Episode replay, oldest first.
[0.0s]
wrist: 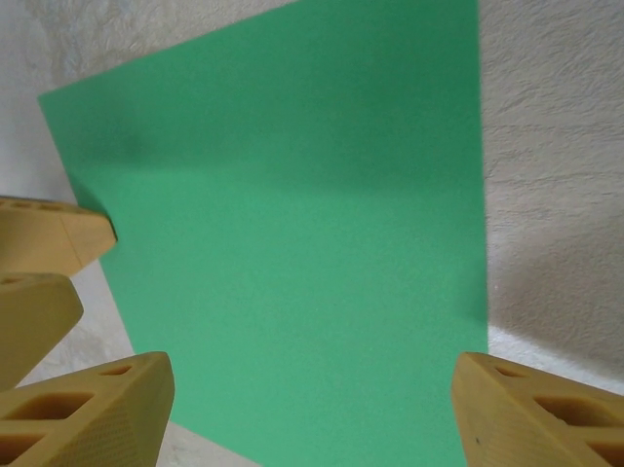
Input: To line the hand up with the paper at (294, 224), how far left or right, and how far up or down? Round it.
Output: left 1 cm; up 2 cm
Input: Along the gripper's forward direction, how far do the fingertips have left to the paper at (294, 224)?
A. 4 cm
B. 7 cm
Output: A. 4 cm
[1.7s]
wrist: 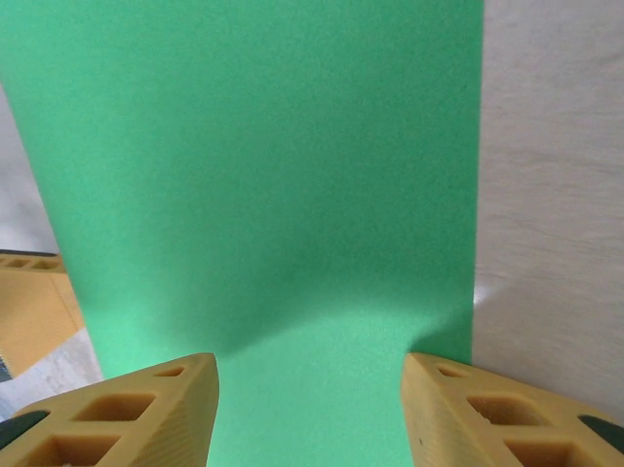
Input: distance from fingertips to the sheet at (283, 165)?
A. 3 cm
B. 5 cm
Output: B. 5 cm
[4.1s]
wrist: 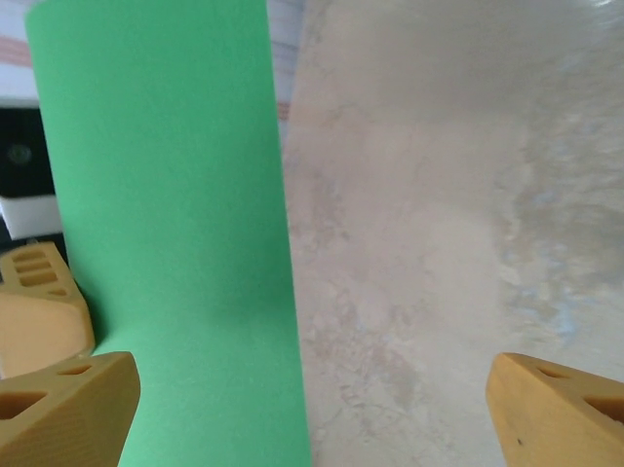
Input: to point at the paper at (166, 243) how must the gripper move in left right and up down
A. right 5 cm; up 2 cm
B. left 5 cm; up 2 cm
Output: B. left 5 cm; up 2 cm
